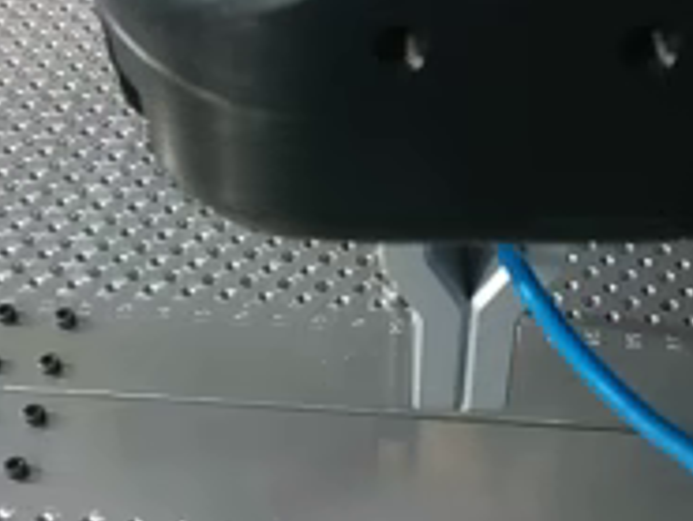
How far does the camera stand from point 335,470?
51.6 cm

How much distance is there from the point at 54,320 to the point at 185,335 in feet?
0.219

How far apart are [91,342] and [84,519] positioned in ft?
0.334

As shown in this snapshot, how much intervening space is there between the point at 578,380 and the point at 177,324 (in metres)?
0.202

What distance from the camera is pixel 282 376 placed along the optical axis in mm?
554

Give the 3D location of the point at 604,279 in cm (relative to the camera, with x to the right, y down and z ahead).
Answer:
(13.6, 1.0, 59.8)

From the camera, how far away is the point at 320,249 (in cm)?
61.3

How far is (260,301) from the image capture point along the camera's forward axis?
0.588 metres

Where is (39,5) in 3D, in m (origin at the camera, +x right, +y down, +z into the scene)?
(-0.202, -0.167, 0.768)

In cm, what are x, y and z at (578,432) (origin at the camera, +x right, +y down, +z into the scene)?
(10.9, 8.1, 52.9)

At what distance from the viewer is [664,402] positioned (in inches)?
21.34

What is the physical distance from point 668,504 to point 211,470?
0.207 m

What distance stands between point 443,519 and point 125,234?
24.2cm

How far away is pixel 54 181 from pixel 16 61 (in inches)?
4.57

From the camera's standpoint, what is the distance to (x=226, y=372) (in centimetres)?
55.5

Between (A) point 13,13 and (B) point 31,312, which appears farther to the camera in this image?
(A) point 13,13

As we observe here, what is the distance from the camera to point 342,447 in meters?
0.524

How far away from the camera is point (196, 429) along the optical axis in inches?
20.98

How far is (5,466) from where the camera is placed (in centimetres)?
51.5
